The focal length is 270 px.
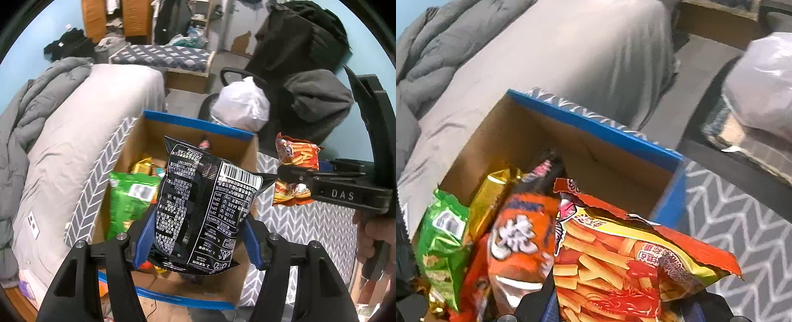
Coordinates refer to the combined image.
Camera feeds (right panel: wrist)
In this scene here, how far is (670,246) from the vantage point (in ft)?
0.258

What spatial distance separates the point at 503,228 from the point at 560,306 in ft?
0.388

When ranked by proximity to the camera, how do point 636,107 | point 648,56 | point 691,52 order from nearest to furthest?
point 648,56 → point 636,107 → point 691,52

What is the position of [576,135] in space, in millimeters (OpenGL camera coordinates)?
(-18, 28, -285)

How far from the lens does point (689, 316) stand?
0.264ft

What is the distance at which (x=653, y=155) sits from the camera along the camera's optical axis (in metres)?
0.210

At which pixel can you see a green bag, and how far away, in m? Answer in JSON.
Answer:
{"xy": [442, 244], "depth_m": 0.230}

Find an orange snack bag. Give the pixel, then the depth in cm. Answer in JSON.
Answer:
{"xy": [634, 293], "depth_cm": 7.9}

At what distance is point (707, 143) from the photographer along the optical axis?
0.508m

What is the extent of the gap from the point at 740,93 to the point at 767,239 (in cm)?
33.6

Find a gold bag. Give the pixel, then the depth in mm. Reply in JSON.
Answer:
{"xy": [487, 201], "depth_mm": 300}

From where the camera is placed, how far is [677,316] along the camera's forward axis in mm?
87

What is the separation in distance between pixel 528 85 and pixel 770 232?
0.829m

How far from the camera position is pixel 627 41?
36.39 inches

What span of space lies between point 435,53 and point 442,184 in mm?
1138

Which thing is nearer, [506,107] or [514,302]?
[514,302]

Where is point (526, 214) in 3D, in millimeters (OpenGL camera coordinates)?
(-52, -39, -197)

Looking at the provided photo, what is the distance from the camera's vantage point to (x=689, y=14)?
1.270 m

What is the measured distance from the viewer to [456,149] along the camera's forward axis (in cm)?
86.6

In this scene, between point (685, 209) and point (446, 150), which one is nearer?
point (685, 209)
